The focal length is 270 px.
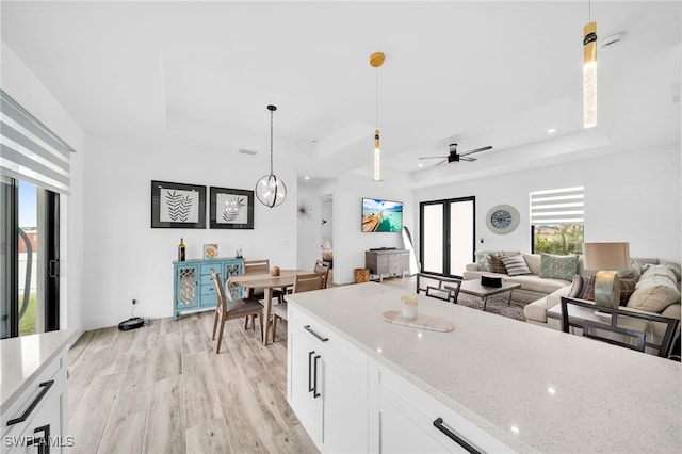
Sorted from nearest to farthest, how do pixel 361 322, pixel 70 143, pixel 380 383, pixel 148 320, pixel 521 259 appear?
1. pixel 380 383
2. pixel 361 322
3. pixel 70 143
4. pixel 148 320
5. pixel 521 259

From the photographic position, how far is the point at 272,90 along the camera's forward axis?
2.50 meters

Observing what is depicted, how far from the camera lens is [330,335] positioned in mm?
1372

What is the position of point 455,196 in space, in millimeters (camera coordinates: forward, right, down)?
(6918, 2982, -791)

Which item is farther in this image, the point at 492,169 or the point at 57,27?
the point at 492,169

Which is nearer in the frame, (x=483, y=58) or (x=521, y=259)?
(x=483, y=58)

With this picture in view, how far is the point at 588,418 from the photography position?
2.19ft

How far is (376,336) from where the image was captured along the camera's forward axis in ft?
3.89

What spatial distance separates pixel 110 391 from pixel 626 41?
4.57 m

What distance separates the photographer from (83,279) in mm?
3408

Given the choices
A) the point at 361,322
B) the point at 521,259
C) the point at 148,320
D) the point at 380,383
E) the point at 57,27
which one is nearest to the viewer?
the point at 380,383

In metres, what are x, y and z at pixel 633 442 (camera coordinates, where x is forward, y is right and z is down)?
(0.59, 0.65, 0.48)

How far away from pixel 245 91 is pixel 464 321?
3111 mm

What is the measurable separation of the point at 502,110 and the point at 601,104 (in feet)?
3.38

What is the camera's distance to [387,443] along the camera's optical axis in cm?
101

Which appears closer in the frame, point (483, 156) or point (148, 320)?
point (148, 320)

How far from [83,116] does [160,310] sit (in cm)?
260

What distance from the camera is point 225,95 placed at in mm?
3092

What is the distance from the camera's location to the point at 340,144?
422 centimetres

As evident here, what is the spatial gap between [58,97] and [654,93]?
579 centimetres

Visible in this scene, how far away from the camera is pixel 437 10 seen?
5.27 ft

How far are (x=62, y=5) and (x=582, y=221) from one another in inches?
275

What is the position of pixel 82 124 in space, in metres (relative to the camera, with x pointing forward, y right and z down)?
(3.15, -3.06, -1.22)
